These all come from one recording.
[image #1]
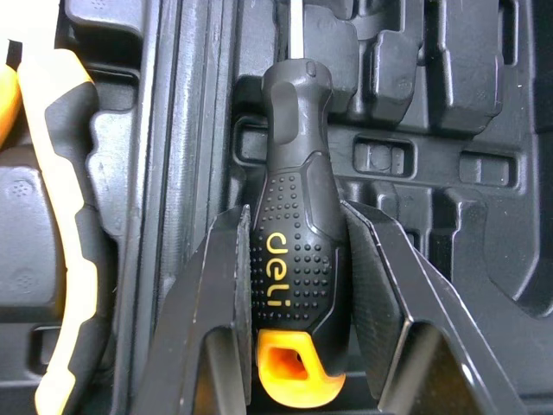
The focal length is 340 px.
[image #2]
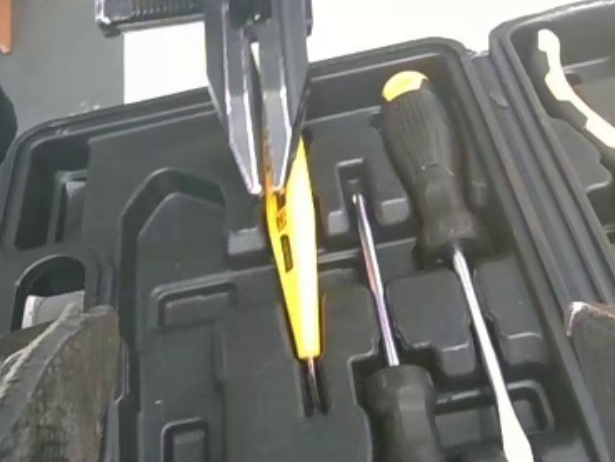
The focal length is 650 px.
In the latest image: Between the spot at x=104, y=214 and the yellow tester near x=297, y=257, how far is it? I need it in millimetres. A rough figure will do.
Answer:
79 mm
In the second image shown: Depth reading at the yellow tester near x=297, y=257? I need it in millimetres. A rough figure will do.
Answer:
208 mm
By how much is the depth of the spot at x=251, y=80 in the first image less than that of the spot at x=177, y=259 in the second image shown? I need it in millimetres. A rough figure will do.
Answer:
127 mm
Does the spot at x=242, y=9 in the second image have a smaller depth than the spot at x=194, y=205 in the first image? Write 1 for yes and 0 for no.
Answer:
0
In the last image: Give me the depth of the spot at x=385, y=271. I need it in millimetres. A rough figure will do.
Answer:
211 mm
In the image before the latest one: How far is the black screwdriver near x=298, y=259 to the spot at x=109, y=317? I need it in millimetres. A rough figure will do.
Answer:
58 mm
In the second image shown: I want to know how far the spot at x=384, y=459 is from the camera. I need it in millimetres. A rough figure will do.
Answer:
170 mm
